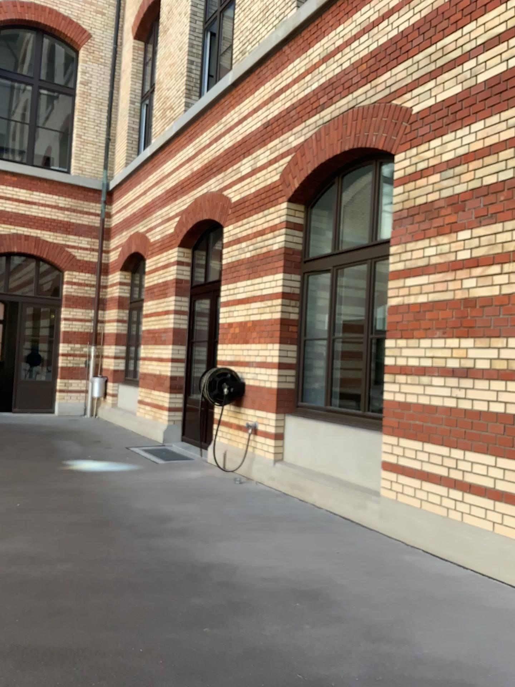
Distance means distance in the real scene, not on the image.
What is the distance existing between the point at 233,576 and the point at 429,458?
5.60 feet

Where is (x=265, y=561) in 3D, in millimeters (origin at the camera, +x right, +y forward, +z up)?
(47, 3926, -1491)

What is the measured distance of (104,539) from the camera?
423 cm

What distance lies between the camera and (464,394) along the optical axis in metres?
4.09

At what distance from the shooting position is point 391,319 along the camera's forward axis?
4797 millimetres

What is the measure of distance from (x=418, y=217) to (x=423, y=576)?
266cm

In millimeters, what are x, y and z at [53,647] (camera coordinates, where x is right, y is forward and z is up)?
(-972, 2738, -1447)

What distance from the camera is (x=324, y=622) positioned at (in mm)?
3035

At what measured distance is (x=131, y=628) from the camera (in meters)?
2.93

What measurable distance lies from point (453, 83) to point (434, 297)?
1.63m

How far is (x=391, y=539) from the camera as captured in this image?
4484 mm

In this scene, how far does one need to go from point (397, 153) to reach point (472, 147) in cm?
83

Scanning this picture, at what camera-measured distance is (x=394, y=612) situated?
3.18 meters

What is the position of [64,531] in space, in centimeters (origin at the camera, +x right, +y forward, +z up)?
(-147, 436, -143)

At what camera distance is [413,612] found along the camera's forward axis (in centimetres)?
318

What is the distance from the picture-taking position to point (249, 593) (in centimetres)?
339
